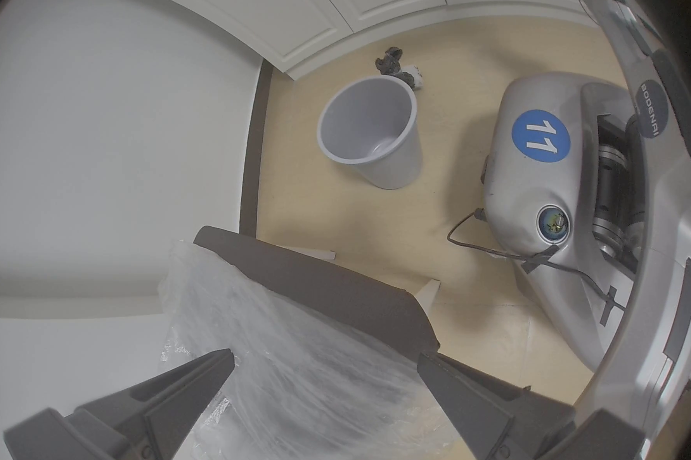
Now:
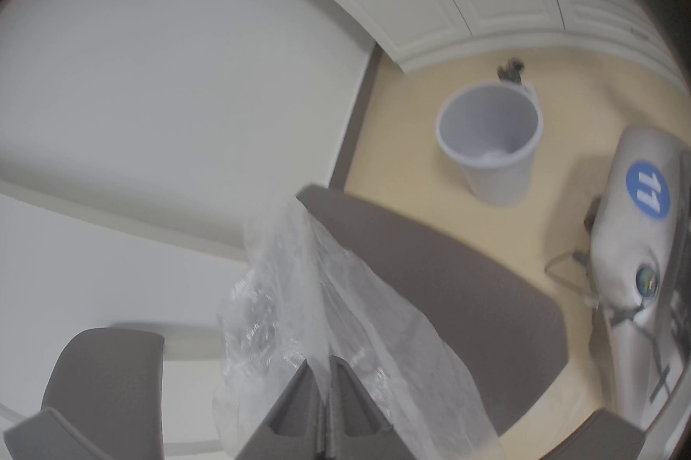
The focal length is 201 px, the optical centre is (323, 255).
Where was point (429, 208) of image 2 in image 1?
[336, 207]
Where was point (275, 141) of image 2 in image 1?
[177, 179]
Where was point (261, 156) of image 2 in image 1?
[167, 198]
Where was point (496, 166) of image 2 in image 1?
[375, 160]
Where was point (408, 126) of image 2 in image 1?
[303, 133]
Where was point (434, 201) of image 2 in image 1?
[339, 199]
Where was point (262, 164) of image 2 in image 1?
[169, 206]
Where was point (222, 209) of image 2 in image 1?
[143, 262]
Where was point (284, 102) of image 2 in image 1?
[179, 138]
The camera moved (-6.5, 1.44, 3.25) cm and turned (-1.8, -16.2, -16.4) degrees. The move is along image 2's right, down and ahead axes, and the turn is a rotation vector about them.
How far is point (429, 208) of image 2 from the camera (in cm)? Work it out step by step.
Match in image 1: (336, 207)
Lens distortion: too large to triangulate
Estimated depth ≈ 59.1 cm
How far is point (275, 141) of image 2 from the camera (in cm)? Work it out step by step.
Match in image 1: (177, 179)
Lens distortion: too large to triangulate
Estimated depth ≈ 68.5 cm
